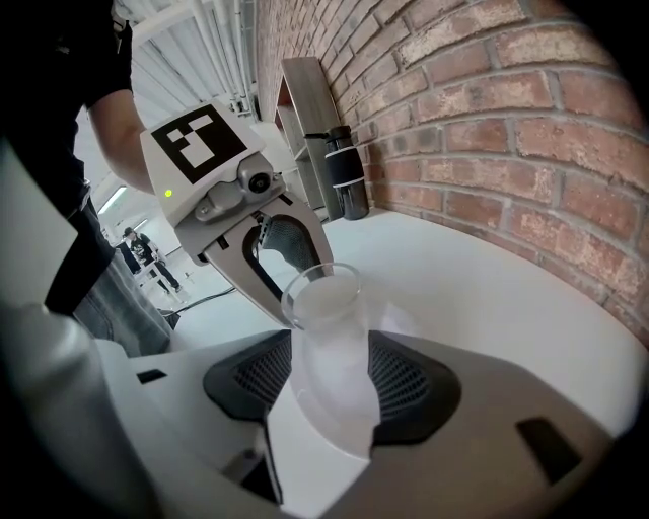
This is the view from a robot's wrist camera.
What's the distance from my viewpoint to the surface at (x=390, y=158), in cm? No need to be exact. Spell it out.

Thirty-three centimetres.

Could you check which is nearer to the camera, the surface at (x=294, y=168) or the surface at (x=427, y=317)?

The surface at (x=427, y=317).

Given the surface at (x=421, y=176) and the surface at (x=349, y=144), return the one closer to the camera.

The surface at (x=421, y=176).

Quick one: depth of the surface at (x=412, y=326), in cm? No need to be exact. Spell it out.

Fourteen centimetres.

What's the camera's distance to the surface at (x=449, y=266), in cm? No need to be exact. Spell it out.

Nineteen centimetres.

